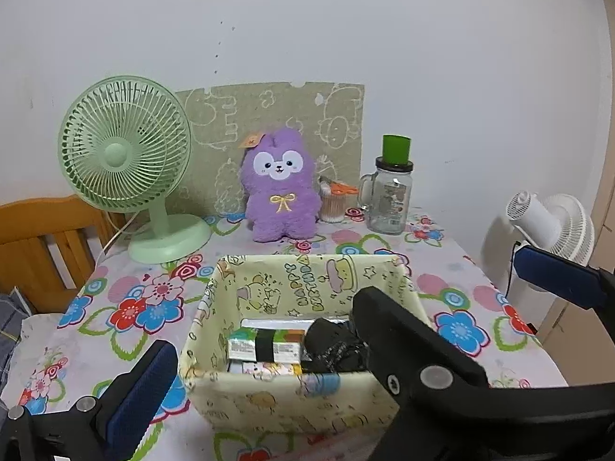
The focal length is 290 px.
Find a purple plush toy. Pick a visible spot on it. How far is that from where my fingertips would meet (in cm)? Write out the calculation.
Where the fingertips would meet: pixel (295, 335), depth ≈ 13.1 cm
Purple plush toy: pixel (278, 169), depth ≈ 50.1 cm
Forward = object depth − fingertip depth = 50.1 − 13.1 = 37.0 cm
Right of the fingertips ≈ -3.1 cm
Down from the fingertips ≈ -19.5 cm
Distance = √(forward² + right² + down²) = √(37.0² + (-3.1)² + (-19.5)²) = 41.9 cm
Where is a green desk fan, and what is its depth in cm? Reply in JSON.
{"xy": [123, 142], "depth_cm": 31.9}
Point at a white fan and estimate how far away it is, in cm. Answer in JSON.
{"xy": [527, 214], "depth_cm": 52.8}
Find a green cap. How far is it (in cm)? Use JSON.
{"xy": [396, 146], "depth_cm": 46.1}
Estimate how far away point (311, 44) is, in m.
0.46
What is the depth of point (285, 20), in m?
0.42
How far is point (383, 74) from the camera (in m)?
0.50
